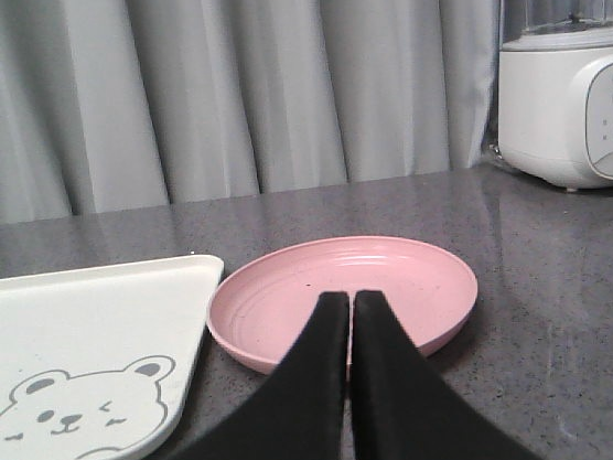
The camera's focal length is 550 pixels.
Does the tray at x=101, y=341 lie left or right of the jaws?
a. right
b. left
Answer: b. left
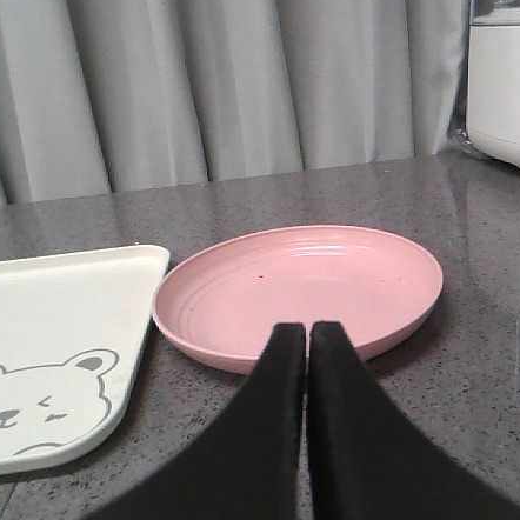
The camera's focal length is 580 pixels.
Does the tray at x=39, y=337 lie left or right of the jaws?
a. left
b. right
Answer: a. left
